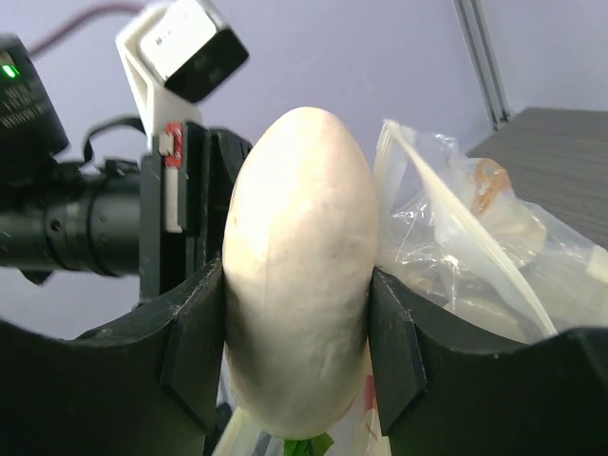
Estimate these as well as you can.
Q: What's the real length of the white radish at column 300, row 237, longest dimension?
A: Looks like 11.6 cm.
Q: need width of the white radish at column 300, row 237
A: Something like 4.9 cm.
